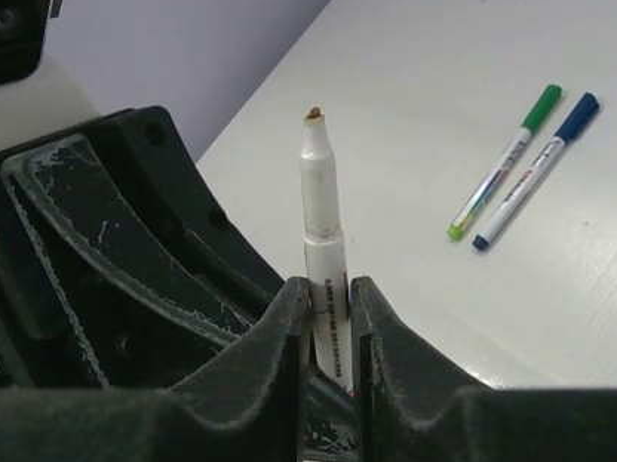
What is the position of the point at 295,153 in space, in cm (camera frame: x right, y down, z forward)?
(-1.3, -8.1, 60.7)

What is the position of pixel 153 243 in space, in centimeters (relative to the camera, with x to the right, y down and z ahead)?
(-4.1, 0.3, 15.7)

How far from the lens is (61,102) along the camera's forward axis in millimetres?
165

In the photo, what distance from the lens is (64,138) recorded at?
0.525ft

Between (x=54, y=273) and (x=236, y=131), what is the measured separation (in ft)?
1.863

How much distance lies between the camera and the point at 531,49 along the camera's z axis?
0.481 m

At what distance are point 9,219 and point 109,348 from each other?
4.0 centimetres

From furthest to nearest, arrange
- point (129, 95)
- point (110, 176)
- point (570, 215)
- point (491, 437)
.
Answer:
point (129, 95) → point (570, 215) → point (110, 176) → point (491, 437)

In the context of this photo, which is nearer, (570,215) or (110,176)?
(110,176)

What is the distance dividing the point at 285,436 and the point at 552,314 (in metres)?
0.319

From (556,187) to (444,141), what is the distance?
11.5 centimetres

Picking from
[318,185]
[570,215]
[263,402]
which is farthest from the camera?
[570,215]

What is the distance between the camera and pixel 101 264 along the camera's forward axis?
0.478 ft

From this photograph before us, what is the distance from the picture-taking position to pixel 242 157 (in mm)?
663

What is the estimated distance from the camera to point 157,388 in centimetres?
15.8

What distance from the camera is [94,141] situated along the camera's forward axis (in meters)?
0.165

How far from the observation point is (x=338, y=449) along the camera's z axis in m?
0.158

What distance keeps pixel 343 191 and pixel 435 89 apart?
12.6 centimetres

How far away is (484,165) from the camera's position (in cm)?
44.9

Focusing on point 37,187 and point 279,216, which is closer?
point 37,187

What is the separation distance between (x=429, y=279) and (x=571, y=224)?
0.106m

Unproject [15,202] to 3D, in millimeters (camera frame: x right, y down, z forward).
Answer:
(-72, -7, 145)
